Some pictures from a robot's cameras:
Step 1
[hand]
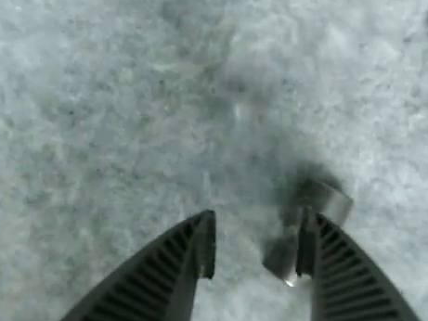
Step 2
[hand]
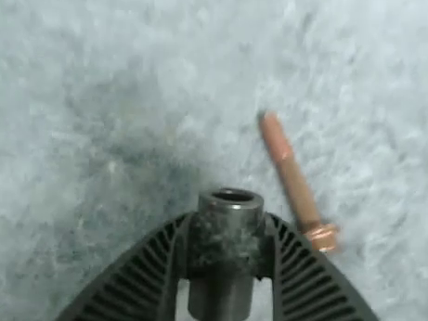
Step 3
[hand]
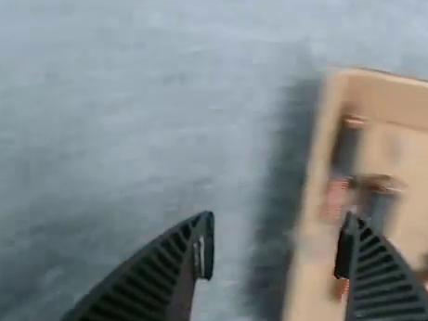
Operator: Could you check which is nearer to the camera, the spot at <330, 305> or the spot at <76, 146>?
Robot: the spot at <330, 305>
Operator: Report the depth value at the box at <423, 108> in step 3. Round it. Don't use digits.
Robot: twenty-three centimetres
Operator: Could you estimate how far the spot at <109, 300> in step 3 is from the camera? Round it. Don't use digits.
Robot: nine centimetres
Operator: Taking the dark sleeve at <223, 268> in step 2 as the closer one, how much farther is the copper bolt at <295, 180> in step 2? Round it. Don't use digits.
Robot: seven centimetres
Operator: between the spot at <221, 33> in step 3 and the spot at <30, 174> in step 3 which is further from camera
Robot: the spot at <221, 33> in step 3
